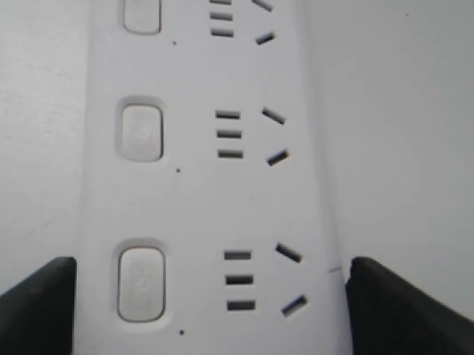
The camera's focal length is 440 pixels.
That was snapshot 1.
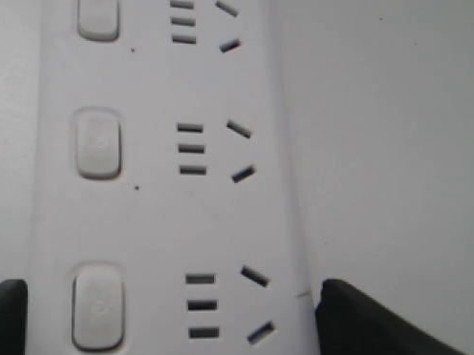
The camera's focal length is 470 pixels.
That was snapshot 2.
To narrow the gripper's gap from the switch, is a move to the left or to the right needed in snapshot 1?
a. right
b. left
b
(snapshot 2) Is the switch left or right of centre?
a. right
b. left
b
